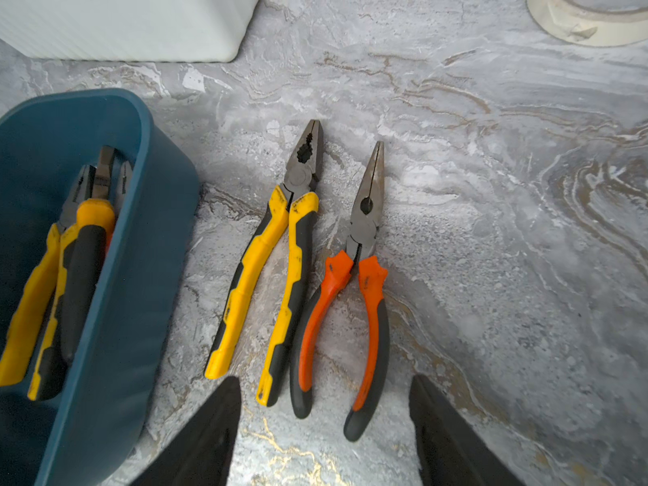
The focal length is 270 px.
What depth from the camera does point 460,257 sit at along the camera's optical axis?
16.3 cm

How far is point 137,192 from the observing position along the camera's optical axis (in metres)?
0.15

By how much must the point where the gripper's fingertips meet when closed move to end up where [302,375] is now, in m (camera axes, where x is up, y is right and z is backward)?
(-0.020, -0.014, -0.058)

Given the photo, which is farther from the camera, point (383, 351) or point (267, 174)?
point (267, 174)

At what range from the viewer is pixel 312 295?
179 millimetres

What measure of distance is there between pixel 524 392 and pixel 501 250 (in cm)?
7.0

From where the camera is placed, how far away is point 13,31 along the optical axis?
0.29 metres

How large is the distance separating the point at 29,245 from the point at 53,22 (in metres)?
0.20

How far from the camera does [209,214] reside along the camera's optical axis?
8.52 inches

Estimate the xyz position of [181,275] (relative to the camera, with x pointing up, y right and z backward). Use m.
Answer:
(-0.022, -0.108, -0.208)

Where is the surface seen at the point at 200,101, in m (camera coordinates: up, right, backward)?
(0.123, -0.115, -0.253)

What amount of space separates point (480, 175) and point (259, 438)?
0.20 metres

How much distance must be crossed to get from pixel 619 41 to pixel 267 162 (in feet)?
0.82

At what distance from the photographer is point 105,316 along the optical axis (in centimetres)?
14.2

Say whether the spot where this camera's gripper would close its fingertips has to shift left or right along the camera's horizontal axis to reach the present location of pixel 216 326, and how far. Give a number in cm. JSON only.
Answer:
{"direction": "left", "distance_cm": 7.7}

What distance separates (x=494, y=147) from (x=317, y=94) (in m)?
0.14

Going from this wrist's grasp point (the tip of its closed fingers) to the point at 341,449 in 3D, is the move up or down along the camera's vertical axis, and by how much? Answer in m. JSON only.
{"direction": "down", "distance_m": 0.058}

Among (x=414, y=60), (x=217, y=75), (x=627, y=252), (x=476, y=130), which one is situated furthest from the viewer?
(x=217, y=75)

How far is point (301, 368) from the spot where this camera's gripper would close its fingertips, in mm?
63

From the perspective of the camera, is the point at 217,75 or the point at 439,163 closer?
the point at 439,163

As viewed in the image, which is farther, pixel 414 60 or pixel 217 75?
pixel 217 75

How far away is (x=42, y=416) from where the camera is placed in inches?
7.97

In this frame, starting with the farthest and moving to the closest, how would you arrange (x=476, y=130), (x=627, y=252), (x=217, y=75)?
(x=217, y=75), (x=476, y=130), (x=627, y=252)

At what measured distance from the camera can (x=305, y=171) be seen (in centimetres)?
18.7

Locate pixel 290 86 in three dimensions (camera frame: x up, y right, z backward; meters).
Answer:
(0.125, -0.028, -0.231)

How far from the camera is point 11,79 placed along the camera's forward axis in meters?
0.34

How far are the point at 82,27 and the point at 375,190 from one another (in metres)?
0.32
